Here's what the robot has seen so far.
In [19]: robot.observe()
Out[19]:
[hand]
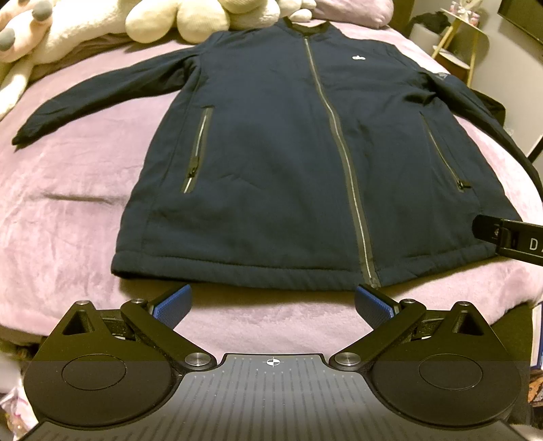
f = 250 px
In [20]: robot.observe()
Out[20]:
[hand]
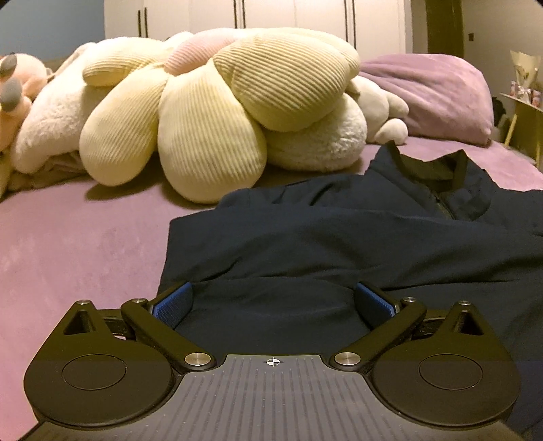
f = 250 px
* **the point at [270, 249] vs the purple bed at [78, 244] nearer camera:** the point at [270, 249]
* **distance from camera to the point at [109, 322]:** 8.1 cm
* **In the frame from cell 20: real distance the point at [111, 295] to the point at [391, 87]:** 64.1 cm
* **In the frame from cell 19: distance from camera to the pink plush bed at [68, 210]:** 25.1 cm
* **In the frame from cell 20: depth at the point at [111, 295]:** 18.5 cm
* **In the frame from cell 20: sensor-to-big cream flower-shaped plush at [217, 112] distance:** 27.9 cm
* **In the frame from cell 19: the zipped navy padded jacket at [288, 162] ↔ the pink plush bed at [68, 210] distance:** 29.0 cm
